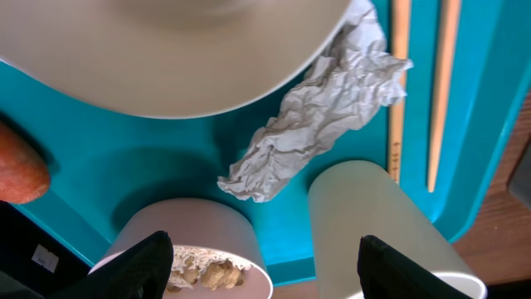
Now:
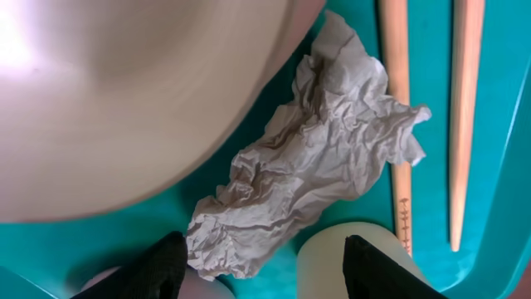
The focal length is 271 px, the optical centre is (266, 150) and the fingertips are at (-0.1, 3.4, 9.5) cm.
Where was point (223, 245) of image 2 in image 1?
[265, 168]
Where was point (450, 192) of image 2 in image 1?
[430, 141]
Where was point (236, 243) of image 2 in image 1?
[278, 165]
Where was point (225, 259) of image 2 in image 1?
[261, 181]
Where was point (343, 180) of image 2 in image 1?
[353, 114]
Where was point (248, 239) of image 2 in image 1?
[287, 161]
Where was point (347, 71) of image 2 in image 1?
[363, 34]
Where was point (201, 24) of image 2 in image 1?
out of view
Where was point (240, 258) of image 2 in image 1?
[276, 178]
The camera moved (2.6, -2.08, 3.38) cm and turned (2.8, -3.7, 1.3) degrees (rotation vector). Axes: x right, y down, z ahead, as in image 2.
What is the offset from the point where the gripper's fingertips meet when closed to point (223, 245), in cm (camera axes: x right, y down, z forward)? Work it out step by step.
Match in image 1: (265, 168)
Lens distortion: small
Corrected for the turn = (265, 168) rotated by (-2.8, 3.7, -1.3) degrees = (283, 181)
Shift in y = 181 - 245 = -64 px
Pixels from centre = 181 - 150 = 31 px
Depth = (focal length * move down - pixels from centre * move ahead) / shift = (271 * (-2.08) - 31 * 3.38) / (-64) = (-563.68 - 104.78) / (-64) = -668.46 / (-64) = 10.4 cm
Right of the camera = (x - centre x) * depth / focal length = (223 - 266) * 10.4 / 271 = -1.7 cm
Down from the camera = (y - centre y) * depth / focal length = (245 - 150) * 10.4 / 271 = 3.6 cm
From the fingertips = (right, down, depth) - fingertips = (-1.7, 3.6, 10.4) - (-0.1, 3.4, 9.5) = (-1.6, 0.2, 0.9) cm
Is that point where the fingertips would close? maybe
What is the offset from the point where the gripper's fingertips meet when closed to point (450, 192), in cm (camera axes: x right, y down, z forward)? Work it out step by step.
Match in image 1: (430, 141)
Lens distortion: small
Corrected for the turn = (430, 141) rotated by (-2.8, 3.7, -1.3) degrees = (455, 150)
Shift in y = 150 - 192 = -42 px
Pixels from centre = 150 - 150 = 0 px
Depth = (focal length * move down - pixels from centre * move ahead) / shift = (271 * (-2.08) - 0 * 3.38) / (-42) = (-563.68 - 0) / (-42) = -563.68 / (-42) = 13.4 cm
Right of the camera ~ 9.3 cm
Down from the camera ~ 2.1 cm
From the fingertips = (right, down, depth) - fingertips = (9.3, 2.1, 13.4) - (-0.1, 3.4, 9.5) = (9.4, -1.3, 3.9) cm
Is that point where the fingertips would close? no
